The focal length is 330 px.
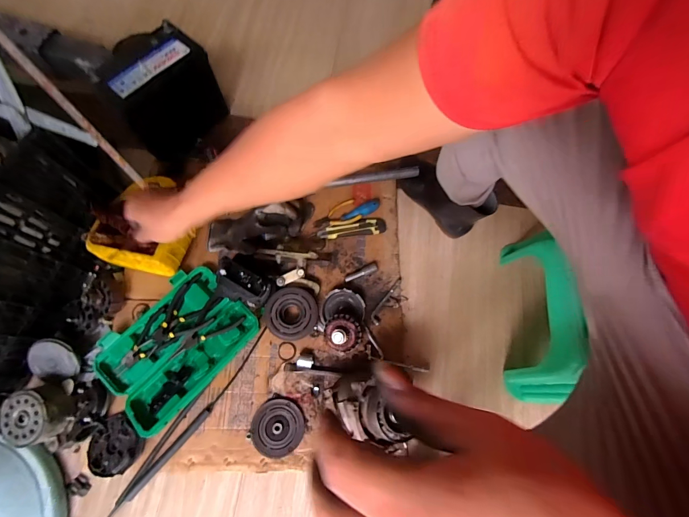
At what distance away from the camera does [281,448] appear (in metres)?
0.65

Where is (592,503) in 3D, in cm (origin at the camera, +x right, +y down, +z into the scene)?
(9.4, 9.3, 12.5)

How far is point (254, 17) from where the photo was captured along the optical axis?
3.735ft

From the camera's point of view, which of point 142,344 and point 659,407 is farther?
point 142,344

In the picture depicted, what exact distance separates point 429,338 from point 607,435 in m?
0.43

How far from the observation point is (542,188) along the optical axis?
433 mm

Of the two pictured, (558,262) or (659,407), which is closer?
(659,407)

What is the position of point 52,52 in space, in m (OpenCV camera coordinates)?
(-0.762, -0.538, 0.856)

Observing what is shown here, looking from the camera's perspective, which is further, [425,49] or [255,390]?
[255,390]

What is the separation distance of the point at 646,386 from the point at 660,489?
92 mm

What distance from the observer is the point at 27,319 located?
0.67 m

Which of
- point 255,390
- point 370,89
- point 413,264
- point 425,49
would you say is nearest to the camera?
point 425,49

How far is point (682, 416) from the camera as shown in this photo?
29.4 cm

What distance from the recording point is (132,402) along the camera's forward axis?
66.8cm

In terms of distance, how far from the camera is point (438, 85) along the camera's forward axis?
22.4 cm

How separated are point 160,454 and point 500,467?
0.74m

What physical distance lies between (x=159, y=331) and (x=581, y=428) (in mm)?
731

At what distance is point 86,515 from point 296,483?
1.317 feet

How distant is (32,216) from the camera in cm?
61.2

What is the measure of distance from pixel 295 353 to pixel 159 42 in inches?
29.71

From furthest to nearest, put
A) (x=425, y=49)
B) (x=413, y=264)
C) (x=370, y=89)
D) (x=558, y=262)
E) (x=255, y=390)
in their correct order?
1. (x=413, y=264)
2. (x=255, y=390)
3. (x=558, y=262)
4. (x=370, y=89)
5. (x=425, y=49)

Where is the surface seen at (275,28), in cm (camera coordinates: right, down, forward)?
(-24.3, -81.0, 115.5)

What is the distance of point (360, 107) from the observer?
0.29 metres
